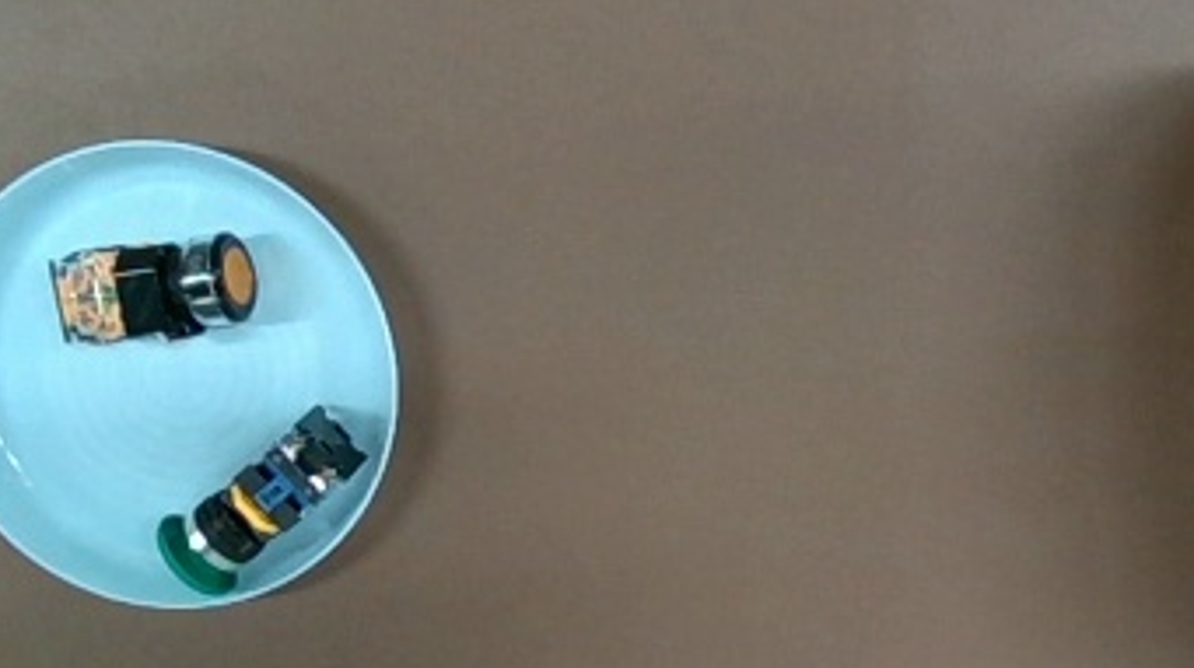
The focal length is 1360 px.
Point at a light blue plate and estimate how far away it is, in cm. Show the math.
Position in the image: (71, 442)
Endpoints: (162, 145), (162, 606)
Apparent size = 606 - 145 = 461 px
Actual size ≈ 18.3 cm
Depth = focal length · actual size / apparent size = 1360 · 18.3 / 461 = 54.0 cm
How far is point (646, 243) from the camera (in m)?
0.529
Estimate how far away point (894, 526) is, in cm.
54.6
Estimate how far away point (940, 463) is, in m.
0.541
